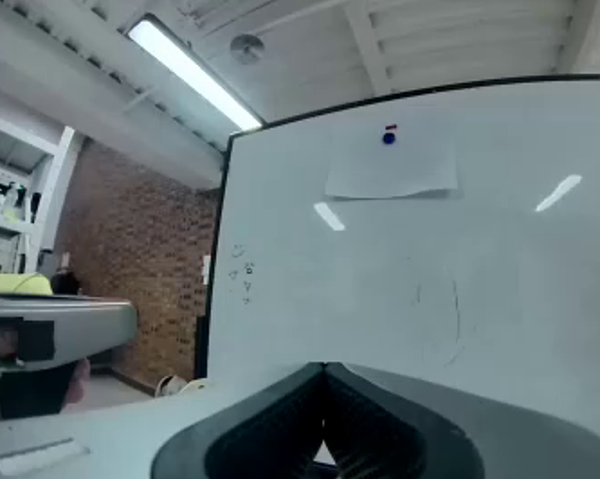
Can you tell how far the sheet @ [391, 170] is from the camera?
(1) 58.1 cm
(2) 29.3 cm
(1)
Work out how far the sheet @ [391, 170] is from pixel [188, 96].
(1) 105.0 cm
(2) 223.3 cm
(2)
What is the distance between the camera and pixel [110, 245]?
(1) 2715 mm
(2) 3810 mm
(2)
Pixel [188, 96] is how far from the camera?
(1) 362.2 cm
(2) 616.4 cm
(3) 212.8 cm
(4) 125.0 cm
(3)
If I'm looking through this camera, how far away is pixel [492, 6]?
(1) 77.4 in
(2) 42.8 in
(2)
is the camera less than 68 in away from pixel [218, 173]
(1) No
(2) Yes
(1)
